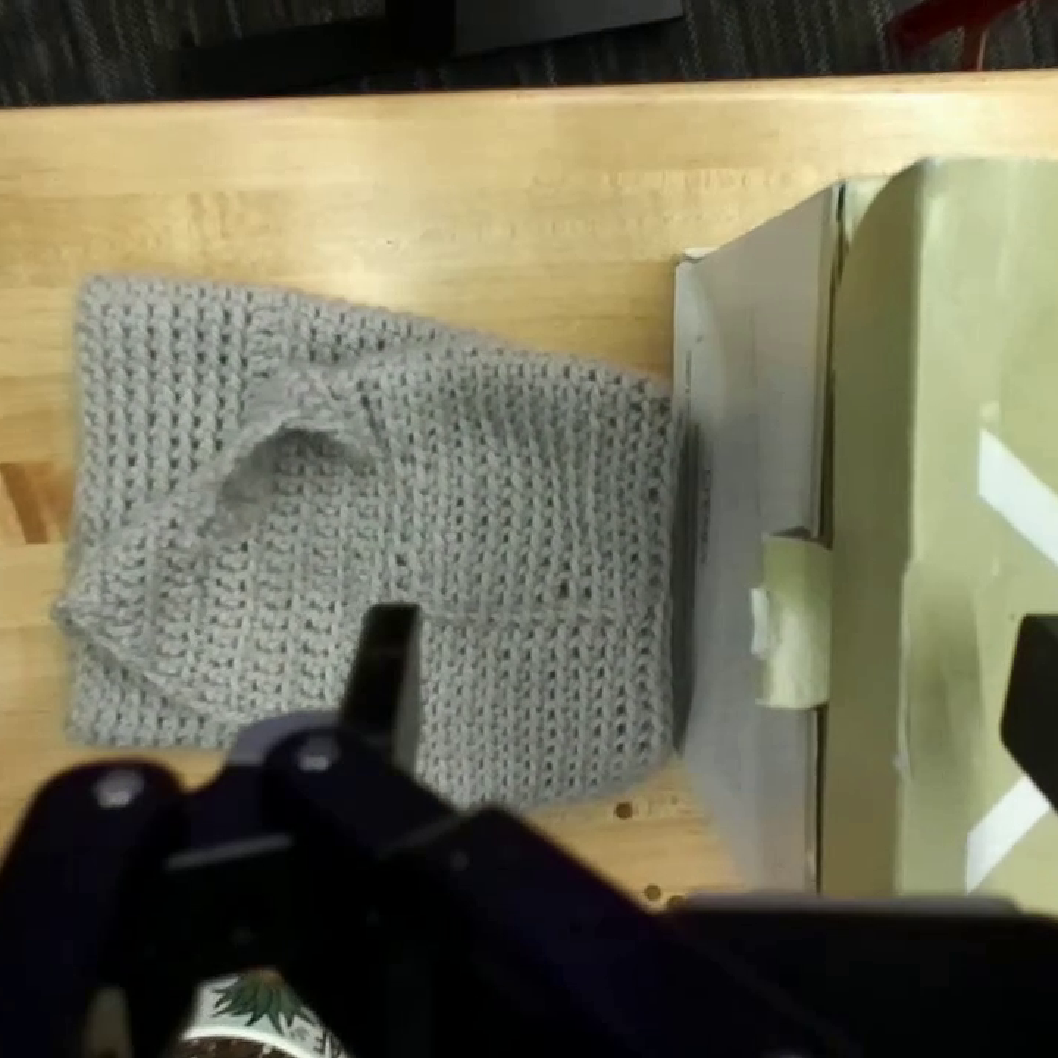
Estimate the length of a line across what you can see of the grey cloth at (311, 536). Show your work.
True size ≈ 18.1 cm
Opposite edges: (74, 501), (669, 591)
Size in the image = √((669 − 74)² + (591 − 501)²) = 602 px
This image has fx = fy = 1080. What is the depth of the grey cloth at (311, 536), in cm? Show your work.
Distance = focal length × true size ÷ size in the image = 1080 × 18.1 ÷ 602 = 32.5 cm
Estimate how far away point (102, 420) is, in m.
0.32
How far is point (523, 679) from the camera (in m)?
0.32
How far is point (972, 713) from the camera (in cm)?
17.8
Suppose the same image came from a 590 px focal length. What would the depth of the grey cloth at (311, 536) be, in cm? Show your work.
Distance = focal length × true size ÷ size in the image = 590 × 18.1 ÷ 602 = 17.7 cm
